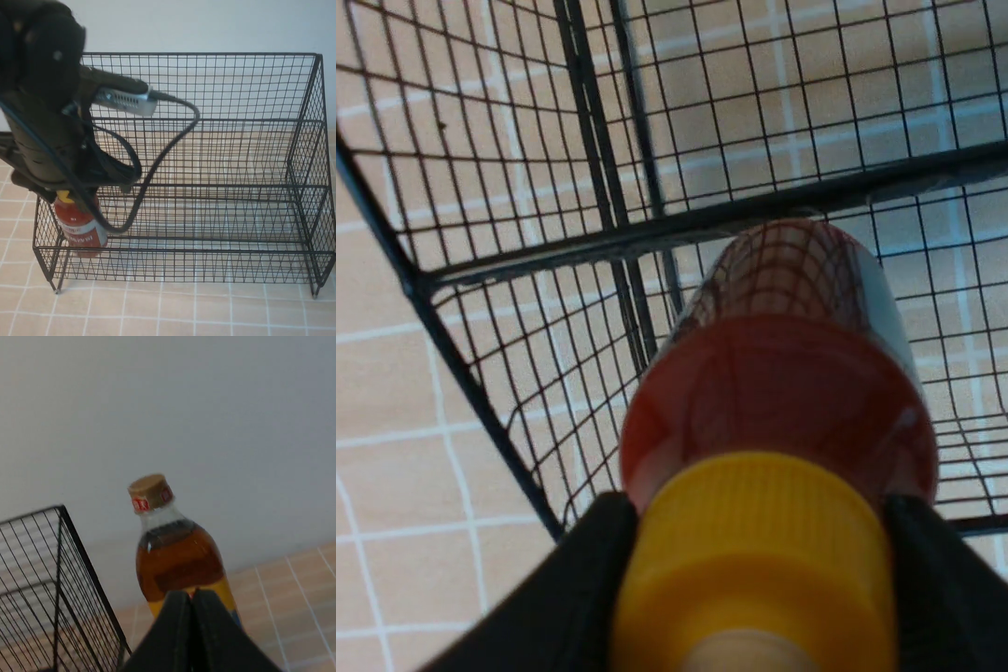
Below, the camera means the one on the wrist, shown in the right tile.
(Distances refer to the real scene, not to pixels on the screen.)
Input: For the log: distance between the spot at pixel <952, 46> and the spot at pixel <865, 44>?
Output: approximately 1.1 inches
Input: Please compute the straight-line distance between the spot at pixel <967, 69> and the spot at pixel <719, 159>.
Output: approximately 3.3 inches
Input: Can you tell how far the spot at pixel <865, 44> is from the camera?
Output: approximately 10.5 inches
Input: How far apart are the spot at pixel <547, 347> and the spot at pixel <950, 254> in real space, point to point?
Output: approximately 5.7 inches
Input: What's the range from the camera to the spot at pixel <967, 69>?
Output: approximately 10.3 inches
Input: What's the depth to the spot at pixel <950, 254>?
Output: approximately 10.7 inches
